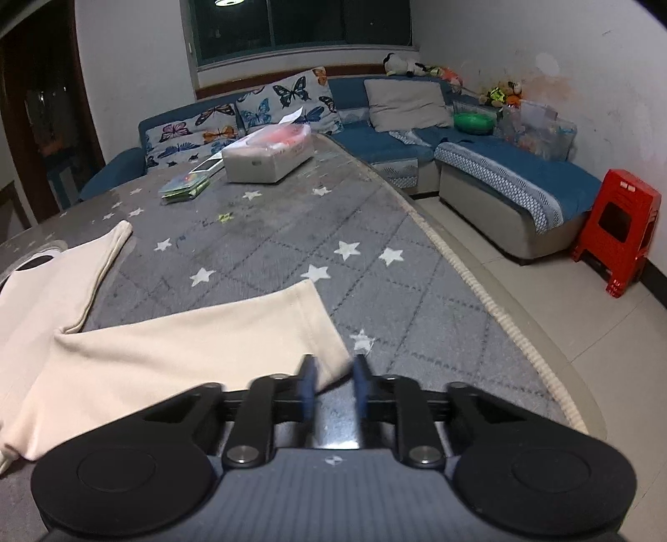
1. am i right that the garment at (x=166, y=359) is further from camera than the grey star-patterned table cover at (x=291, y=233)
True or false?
false
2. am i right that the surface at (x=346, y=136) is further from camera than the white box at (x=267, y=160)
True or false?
true
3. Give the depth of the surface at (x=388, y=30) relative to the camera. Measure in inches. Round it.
86 inches
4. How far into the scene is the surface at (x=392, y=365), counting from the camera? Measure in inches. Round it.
7 inches
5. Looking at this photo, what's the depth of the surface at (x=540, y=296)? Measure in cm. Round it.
107 centimeters
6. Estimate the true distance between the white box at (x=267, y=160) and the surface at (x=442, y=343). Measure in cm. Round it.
31 centimeters
